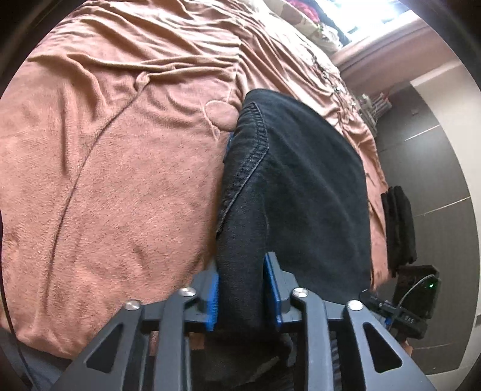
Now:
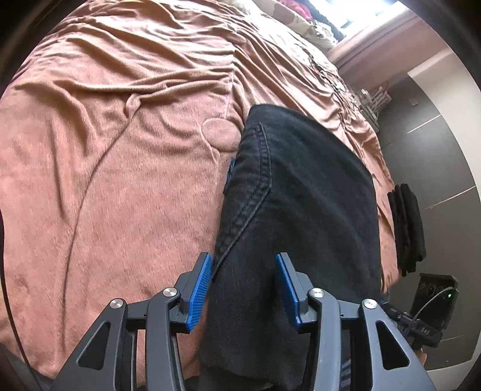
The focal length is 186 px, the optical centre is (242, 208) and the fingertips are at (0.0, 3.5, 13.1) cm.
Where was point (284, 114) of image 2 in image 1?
[277, 97]
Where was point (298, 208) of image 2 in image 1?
[290, 176]
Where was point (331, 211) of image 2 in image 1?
[320, 183]
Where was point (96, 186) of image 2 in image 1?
[101, 147]
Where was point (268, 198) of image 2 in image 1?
[264, 161]
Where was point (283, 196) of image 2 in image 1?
[277, 162]
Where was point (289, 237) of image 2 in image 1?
[282, 200]
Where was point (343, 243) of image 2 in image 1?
[332, 215]
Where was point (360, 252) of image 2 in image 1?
[349, 229]
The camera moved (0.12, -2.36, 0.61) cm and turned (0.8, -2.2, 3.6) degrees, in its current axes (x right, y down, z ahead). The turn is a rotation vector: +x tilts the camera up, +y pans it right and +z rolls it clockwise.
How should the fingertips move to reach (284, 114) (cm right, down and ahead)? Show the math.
Match in image 1: (277, 97)
Lens distortion: too large to triangulate
Depth ≈ 19.0 cm
Right of the camera ≈ 4.8 cm
Down from the camera ≈ -10.8 cm
From the fingertips = (right, down, depth) − fingertips = (4.8, -10.8, 19.0) − (0.0, 3.5, 13.1) = (4.8, -14.3, 5.9) cm
Between the fingers? no
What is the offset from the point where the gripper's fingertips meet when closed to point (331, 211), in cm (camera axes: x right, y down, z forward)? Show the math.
Match in image 1: (320, 183)
Lens distortion: too large to triangulate
Depth ≈ 16.2 cm
Right of the camera ≈ 8.4 cm
Down from the camera ≈ 0.3 cm
From the fingertips = (right, down, depth) − fingertips = (8.4, 0.3, 16.2) − (0.0, 3.5, 13.1) = (8.4, -3.2, 3.1) cm
Between the fingers? no
